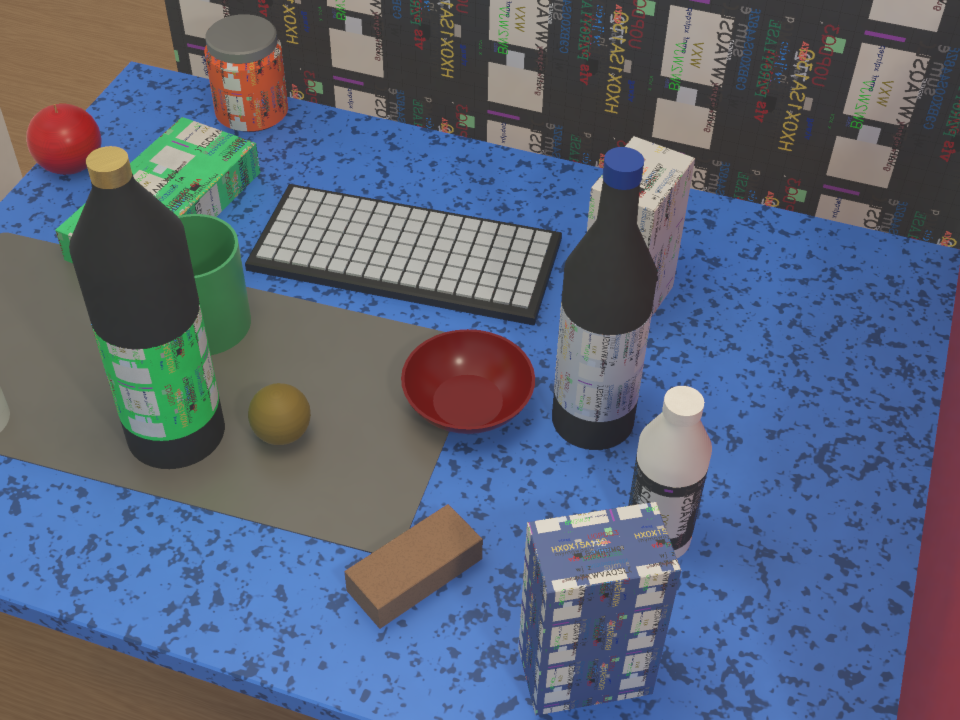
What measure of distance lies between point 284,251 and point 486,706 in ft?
1.751

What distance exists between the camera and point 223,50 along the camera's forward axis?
1386mm

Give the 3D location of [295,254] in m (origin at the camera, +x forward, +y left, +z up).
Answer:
(1.306, 0.188, 0.107)

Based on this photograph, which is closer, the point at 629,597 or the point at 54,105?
the point at 629,597

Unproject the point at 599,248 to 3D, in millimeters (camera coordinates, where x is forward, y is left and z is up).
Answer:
(1006, -94, 87)

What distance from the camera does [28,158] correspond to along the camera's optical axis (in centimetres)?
254.4

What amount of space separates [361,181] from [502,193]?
0.155 metres

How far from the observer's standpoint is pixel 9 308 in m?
1.266

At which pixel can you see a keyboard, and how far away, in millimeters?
[407,253], 1305 millimeters

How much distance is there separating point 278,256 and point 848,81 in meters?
0.634

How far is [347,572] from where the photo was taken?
1.030 m

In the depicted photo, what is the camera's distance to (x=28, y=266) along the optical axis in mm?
1307

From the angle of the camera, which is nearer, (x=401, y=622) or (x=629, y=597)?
(x=629, y=597)

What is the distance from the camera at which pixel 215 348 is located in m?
1.222

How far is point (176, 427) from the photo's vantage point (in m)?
1.096

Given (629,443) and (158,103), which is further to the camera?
(158,103)

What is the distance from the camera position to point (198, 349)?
1.061 meters

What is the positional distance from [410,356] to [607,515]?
1.120 ft
